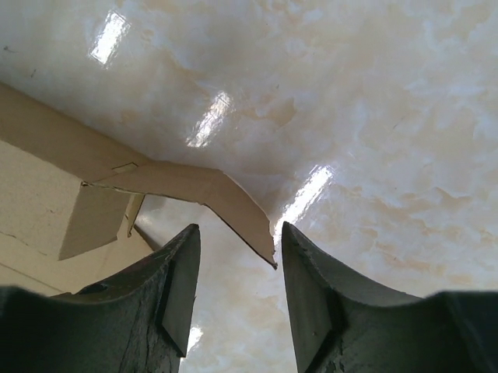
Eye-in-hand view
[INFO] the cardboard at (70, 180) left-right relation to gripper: left
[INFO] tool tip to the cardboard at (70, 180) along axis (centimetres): 1.1
